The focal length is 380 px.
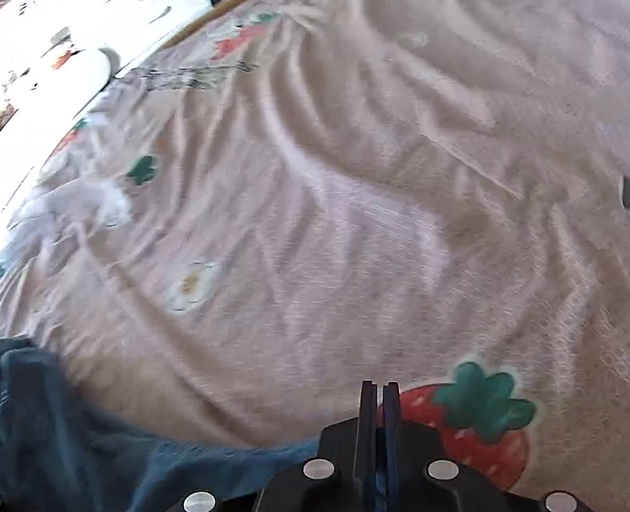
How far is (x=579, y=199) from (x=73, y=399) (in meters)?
0.291

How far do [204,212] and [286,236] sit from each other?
7.2 centimetres

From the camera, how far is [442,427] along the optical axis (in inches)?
4.63

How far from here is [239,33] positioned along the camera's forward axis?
45.4 cm

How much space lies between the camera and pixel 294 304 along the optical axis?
0.562 ft

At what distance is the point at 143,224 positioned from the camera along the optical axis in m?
0.264

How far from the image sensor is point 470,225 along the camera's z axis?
0.509ft

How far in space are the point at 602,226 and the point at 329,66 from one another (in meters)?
0.238

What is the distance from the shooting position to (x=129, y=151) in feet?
1.130

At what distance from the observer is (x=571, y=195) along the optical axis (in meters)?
0.143

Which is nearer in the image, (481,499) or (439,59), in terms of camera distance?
(481,499)

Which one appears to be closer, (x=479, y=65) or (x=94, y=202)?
(x=479, y=65)

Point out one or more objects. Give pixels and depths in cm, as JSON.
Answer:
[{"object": "bed", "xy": [382, 171], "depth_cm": 19.2}]

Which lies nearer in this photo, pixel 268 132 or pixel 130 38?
pixel 268 132

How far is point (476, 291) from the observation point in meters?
0.139

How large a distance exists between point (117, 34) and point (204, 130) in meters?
1.292

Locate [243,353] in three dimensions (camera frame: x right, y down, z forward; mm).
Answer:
(-33, 43, 168)

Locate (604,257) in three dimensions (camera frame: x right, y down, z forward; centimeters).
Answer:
(11.7, -0.3, 12.2)
